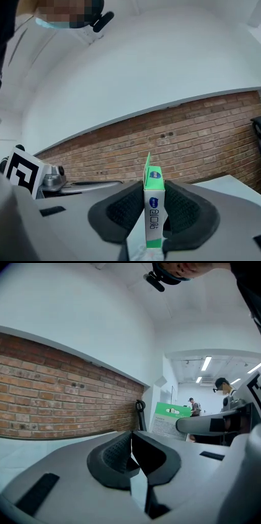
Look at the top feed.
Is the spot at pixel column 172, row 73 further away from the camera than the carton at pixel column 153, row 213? yes
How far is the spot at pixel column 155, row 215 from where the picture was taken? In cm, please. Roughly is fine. approx. 8 centimeters
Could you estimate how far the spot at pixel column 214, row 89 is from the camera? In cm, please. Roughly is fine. approx. 48 centimeters
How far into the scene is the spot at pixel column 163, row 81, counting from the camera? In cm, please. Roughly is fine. approx. 65 centimeters
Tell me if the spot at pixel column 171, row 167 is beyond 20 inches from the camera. yes
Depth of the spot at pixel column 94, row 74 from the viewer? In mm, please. approx. 971 millimeters
